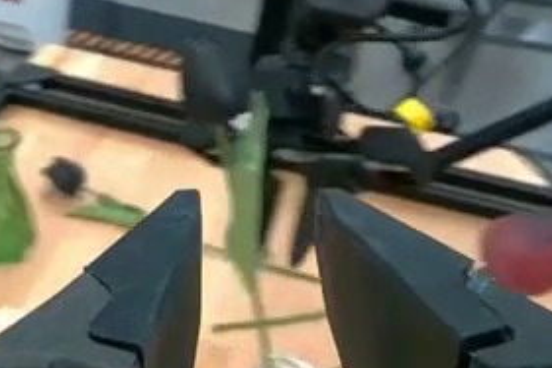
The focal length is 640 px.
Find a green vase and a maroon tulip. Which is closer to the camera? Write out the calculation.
Green vase: at (2, 227), depth ≈ 59.3 cm
Maroon tulip: at (539, 246), depth ≈ 24.5 cm
Comparison: 24.5 < 59.3
Answer: maroon tulip
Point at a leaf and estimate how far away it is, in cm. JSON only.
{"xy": [93, 213], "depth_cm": 67.7}
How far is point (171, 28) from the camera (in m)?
3.065
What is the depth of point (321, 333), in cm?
59.1
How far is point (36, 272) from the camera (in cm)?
60.1
